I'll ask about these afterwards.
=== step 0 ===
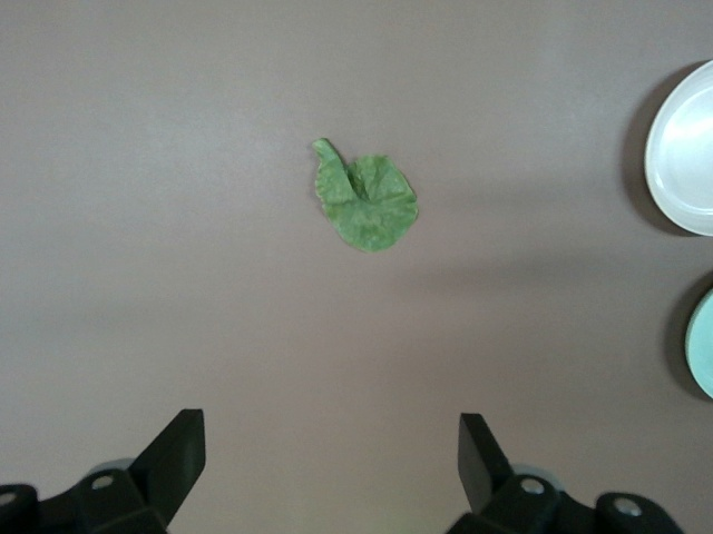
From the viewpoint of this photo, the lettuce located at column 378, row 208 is 20.2 inches away.
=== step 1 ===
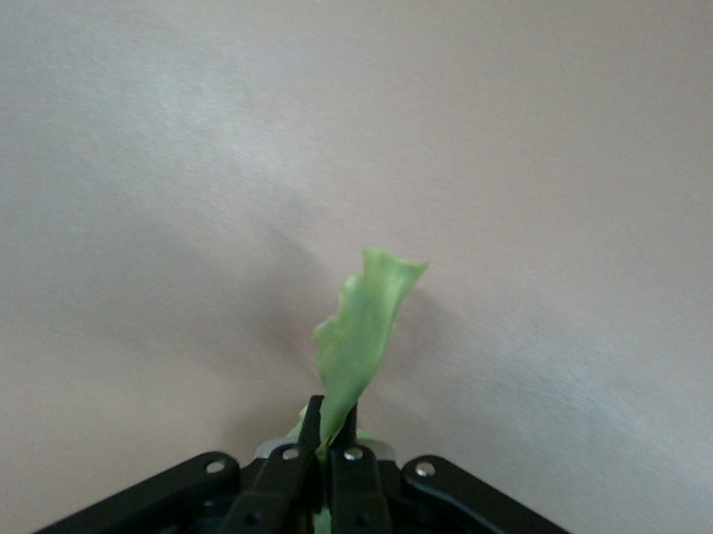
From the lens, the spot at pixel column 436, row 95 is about 7.5 inches away.
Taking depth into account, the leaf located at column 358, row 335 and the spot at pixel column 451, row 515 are 2.1 inches apart.
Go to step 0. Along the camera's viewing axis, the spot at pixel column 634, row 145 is 19.6 inches out.
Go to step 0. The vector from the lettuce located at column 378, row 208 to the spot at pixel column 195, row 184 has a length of 8.6 inches.
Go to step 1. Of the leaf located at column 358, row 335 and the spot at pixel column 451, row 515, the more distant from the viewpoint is the leaf located at column 358, row 335.
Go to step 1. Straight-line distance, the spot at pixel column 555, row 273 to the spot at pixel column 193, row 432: 7.2 inches.
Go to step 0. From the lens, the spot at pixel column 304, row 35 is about 18.6 inches away.
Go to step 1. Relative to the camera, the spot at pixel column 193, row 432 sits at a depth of 7.7 inches.
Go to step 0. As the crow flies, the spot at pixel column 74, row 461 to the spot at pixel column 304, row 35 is 25.3 inches.
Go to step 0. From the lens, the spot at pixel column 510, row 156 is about 19.7 inches away.
